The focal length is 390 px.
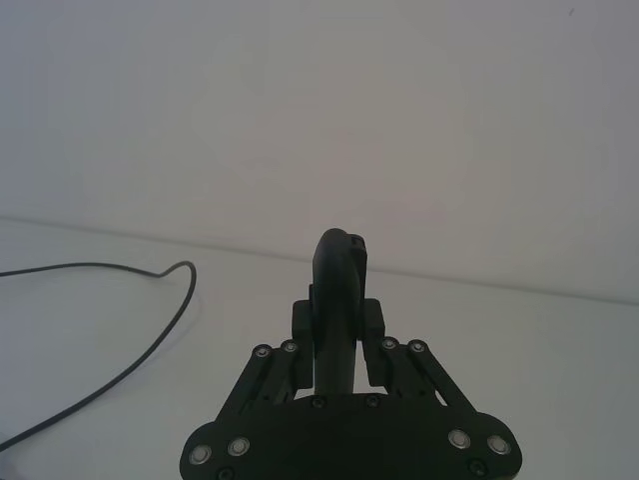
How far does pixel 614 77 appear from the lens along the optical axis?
1.235 feet

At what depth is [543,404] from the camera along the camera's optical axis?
1.058 ft

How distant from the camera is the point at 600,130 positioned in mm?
399

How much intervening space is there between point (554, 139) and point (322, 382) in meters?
0.390

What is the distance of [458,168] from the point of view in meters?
0.451

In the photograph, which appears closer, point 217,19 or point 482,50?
point 482,50

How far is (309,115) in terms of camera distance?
46.5 centimetres

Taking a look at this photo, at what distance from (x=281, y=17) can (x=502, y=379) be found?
0.426 meters

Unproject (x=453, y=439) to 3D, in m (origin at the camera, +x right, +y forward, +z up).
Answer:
(0.034, 0.101, -0.052)

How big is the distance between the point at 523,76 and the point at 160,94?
16.66 inches

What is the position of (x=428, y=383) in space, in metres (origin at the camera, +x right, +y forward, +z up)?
(0.036, 0.133, -0.049)

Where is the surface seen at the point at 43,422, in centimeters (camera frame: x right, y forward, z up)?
(-20.5, 28.6, -13.4)

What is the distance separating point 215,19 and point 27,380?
404 millimetres

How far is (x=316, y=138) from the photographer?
0.475 meters

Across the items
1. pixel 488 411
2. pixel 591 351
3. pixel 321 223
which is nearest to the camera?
pixel 488 411

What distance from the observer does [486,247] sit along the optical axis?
48.4 cm

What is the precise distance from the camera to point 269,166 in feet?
1.660

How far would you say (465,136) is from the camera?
43.3 cm

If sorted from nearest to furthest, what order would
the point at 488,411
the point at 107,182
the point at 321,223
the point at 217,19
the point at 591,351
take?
1. the point at 488,411
2. the point at 591,351
3. the point at 217,19
4. the point at 321,223
5. the point at 107,182

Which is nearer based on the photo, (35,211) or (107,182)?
(107,182)

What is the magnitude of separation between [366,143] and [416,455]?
0.404m

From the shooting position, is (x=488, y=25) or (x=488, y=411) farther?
(x=488, y=25)

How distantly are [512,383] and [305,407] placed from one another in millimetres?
296
